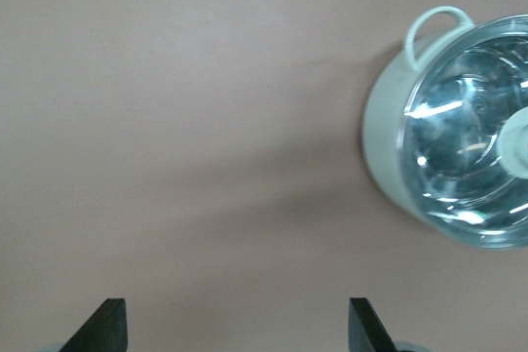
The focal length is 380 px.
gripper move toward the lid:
right 10.6 inches, then up 2.6 inches, then forward 11.0 inches
